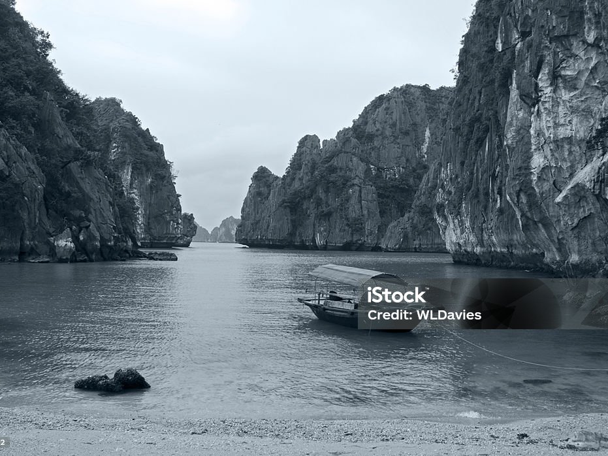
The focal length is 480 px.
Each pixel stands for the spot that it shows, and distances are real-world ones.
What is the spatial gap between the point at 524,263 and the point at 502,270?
123 inches

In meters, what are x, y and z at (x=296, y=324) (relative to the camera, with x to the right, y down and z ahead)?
(-0.49, 5.95, 29.53)

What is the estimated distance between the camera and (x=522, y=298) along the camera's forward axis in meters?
40.1

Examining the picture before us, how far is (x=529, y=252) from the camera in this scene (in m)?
60.5

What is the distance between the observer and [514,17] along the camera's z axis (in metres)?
51.1

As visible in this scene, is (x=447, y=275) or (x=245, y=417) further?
(x=447, y=275)

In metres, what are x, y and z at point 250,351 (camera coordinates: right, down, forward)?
(-2.58, 5.91, 22.90)

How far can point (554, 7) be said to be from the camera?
39.9 m

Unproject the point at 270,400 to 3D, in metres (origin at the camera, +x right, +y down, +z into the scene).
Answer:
(-1.15, 5.80, 16.09)

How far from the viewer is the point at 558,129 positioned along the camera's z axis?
39736 mm

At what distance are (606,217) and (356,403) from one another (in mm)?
26536

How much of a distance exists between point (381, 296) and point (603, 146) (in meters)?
18.9

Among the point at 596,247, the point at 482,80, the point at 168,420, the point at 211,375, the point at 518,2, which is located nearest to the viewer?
the point at 168,420

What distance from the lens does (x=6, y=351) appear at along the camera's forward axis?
21.0 meters

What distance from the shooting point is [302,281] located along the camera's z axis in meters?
55.8

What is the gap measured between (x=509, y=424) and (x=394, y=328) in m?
13.3

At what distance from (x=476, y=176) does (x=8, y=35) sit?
77224mm

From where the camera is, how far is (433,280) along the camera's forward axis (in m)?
54.3

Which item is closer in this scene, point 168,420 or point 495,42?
point 168,420

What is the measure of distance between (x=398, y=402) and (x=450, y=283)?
36886 millimetres

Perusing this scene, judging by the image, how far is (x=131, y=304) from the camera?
35665 mm

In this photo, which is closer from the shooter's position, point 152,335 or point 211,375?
point 211,375

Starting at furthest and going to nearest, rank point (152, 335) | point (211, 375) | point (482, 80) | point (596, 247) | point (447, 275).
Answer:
point (482, 80) > point (447, 275) > point (596, 247) > point (152, 335) > point (211, 375)
